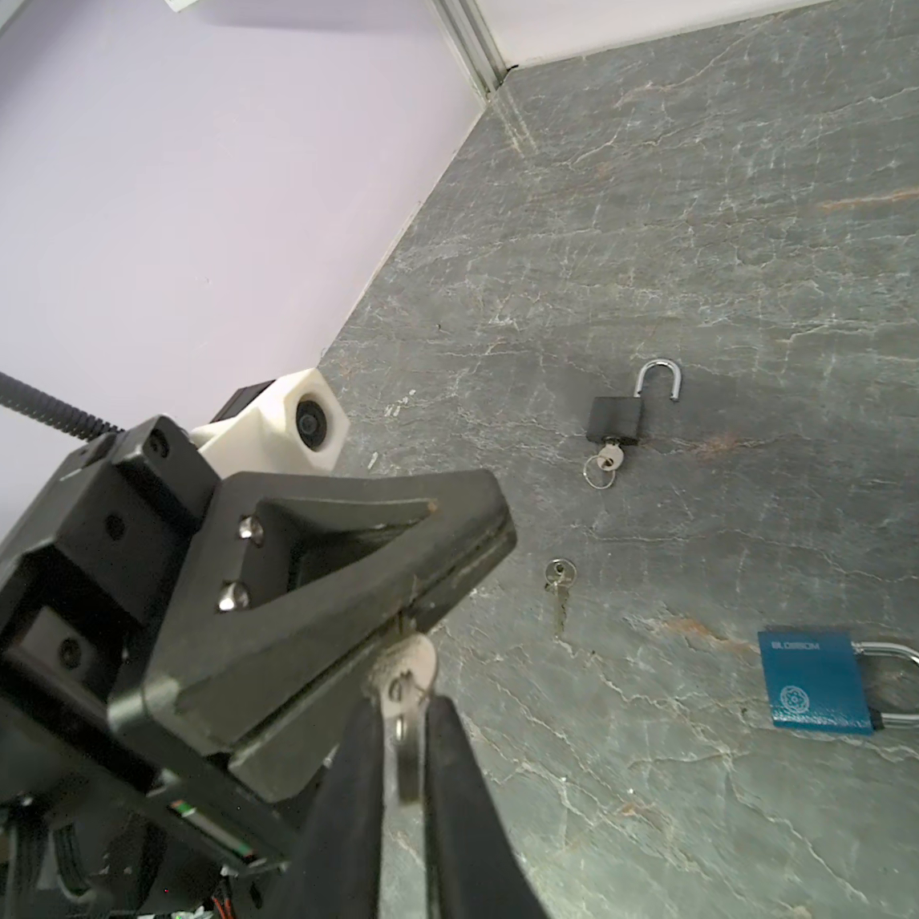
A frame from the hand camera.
If a sideways scanning beam hits the blue lock at column 812, row 673 after the key at column 561, row 569, is it travelling toward the right or left? right
If the key at column 561, row 569 were nudged slightly rightward in the image, would it get farther sideways from the blue lock at column 812, row 673? no
